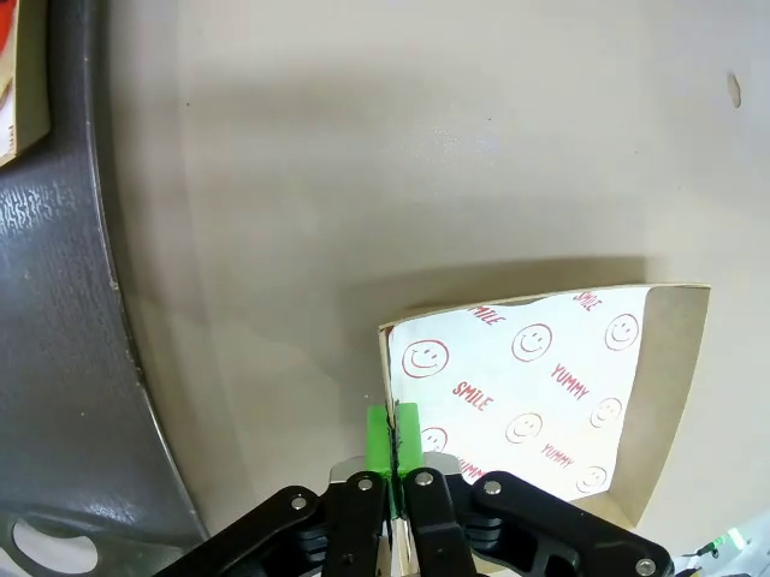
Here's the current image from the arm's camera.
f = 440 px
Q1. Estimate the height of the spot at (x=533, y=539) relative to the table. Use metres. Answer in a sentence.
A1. The spot at (x=533, y=539) is 0.092 meters above the table.

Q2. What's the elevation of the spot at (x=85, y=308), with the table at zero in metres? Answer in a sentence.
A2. Relative to the table, the height of the spot at (x=85, y=308) is 0.000 meters.

